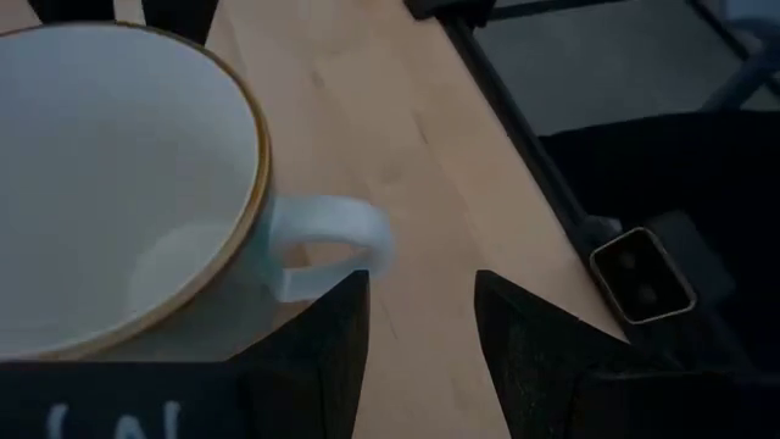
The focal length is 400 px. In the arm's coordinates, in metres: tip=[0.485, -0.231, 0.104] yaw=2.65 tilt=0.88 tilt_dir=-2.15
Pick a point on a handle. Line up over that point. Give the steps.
Handle: pixel (329, 218)
Going straight down, the gripper lands at: (393, 363)
Offset right in the image ≈ -0.029 m
Offset up in the image ≈ 0.020 m
Image right, in the arm's axes = (cos(yaw), sin(yaw)) = (cos(2.65), sin(2.65)) = (-0.882, 0.472)
Image up, in the arm's axes = (-sin(yaw), cos(yaw)) = (-0.472, -0.882)
Move = offset right × image right + offset up × image up = -0.029 × (-0.882, 0.472) + 0.020 × (-0.472, -0.882) = (0.016, -0.031) m
Target = tip + move = (0.485, -0.231) + (0.016, -0.031) = (0.501, -0.262) m
Distance to move = √(0.016² + (-0.031)²) = 0.035 m
Lined up before the move (within 0.02 m)? 0.035 ≥ 0.02, so no
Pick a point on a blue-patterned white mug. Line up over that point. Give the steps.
Blue-patterned white mug: pixel (148, 221)
Going straight down, the gripper lands at: (393, 363)
Offset right in the image ≈ -0.102 m
Offset up in the image ≈ 0.038 m
Image right, in the arm's axes = (cos(yaw), sin(yaw)) = (cos(2.65), sin(2.65)) = (-0.882, 0.472)
Image up, in the arm's axes = (-sin(yaw), cos(yaw)) = (-0.472, -0.882)
Move = offset right × image right + offset up × image up = -0.102 × (-0.882, 0.472) + 0.038 × (-0.472, -0.882) = (0.072, -0.082) m
Target = tip + move = (0.485, -0.231) + (0.072, -0.082) = (0.557, -0.313) m
Distance to move = √(0.072² + (-0.082)²) = 0.109 m
Lined up before the move (within 0.02 m)? 0.109 ≥ 0.02, so no
